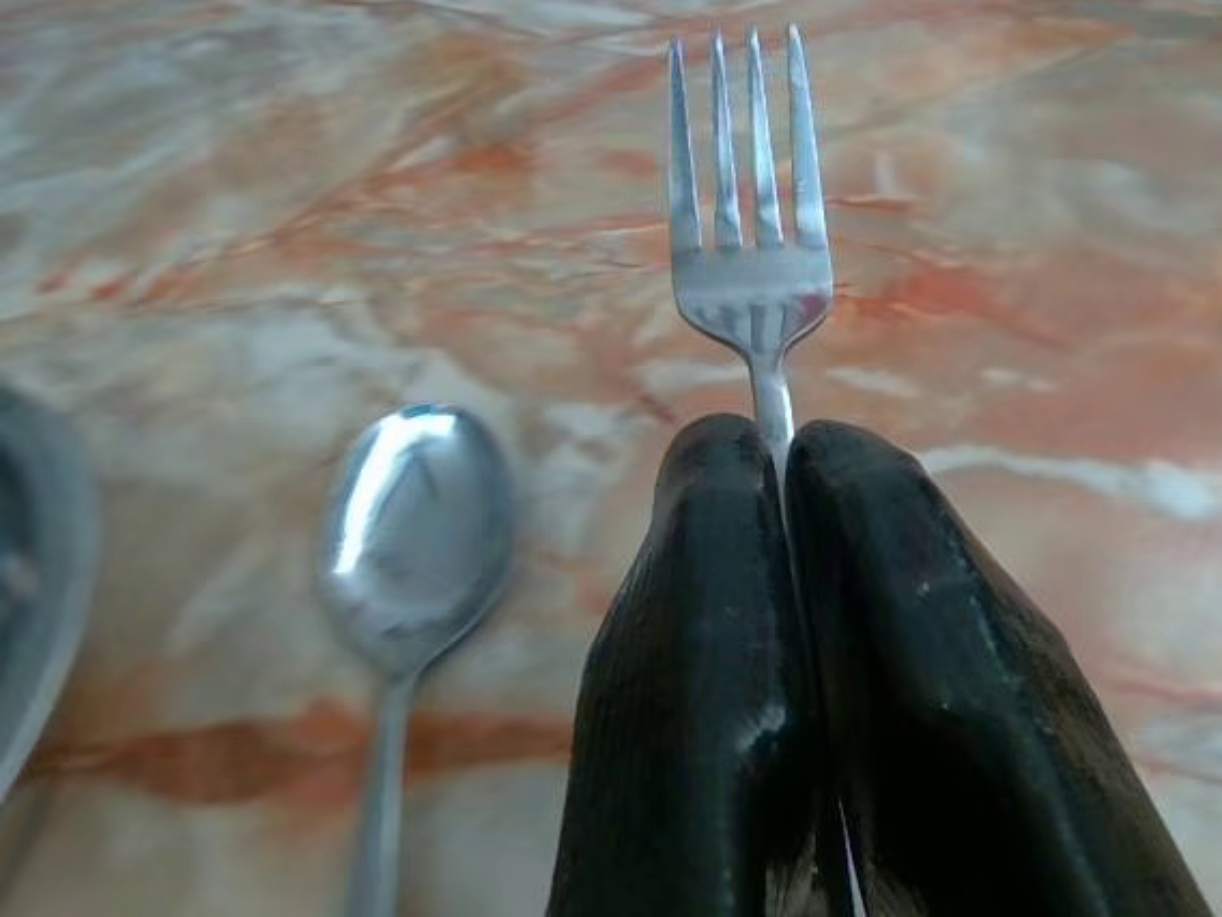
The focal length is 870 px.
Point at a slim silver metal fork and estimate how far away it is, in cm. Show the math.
Pixel: (758, 291)
Opposite edges: (673, 262), (827, 249)
Size in pixels = sqrt((827 - 673)^2 + (262 - 249)^2) = 155 px
Physical size: about 2.3 cm
Depth = focal length * physical size / size in pixels = 870 * 2.3 / 155 = 12.9 cm
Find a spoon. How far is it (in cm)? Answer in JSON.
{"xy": [418, 519], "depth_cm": 17.3}
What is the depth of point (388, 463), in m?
0.178
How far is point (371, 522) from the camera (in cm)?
17.1
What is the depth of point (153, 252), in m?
0.277
